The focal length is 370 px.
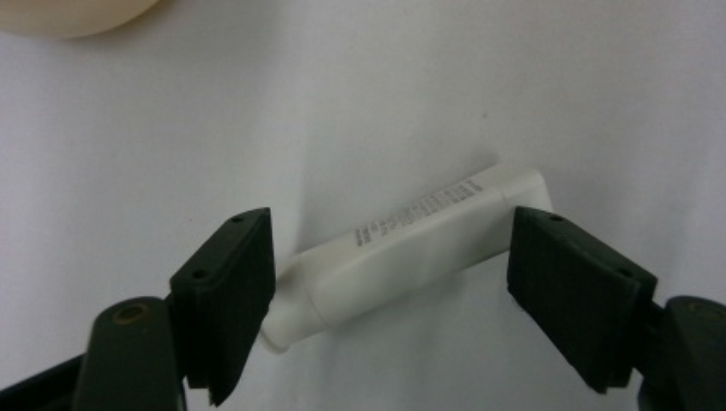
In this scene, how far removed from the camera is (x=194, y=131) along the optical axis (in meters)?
0.13

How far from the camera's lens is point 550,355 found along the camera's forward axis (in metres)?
0.12

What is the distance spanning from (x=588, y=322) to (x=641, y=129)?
80 mm

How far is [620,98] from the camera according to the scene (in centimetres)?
11.6

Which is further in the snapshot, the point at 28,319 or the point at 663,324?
the point at 28,319

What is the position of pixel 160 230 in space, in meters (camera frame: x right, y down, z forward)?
(-0.071, 0.009, 0.130)

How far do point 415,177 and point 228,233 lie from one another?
0.211ft

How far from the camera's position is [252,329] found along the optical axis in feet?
0.26

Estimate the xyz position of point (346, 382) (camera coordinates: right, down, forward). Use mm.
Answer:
(-5, 63, 130)

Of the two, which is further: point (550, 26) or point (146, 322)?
point (550, 26)

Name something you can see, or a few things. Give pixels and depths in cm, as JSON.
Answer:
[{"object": "white tube", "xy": [420, 249], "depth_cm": 10.5}]

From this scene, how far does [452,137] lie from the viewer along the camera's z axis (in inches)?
4.73

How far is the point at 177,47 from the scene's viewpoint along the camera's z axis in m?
0.12

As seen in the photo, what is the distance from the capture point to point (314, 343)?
130 millimetres

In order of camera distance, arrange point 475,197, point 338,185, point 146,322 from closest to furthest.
1. point 146,322
2. point 475,197
3. point 338,185

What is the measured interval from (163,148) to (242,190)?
1.23 inches

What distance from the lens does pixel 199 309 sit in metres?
0.06

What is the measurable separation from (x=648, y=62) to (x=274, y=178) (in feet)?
0.41
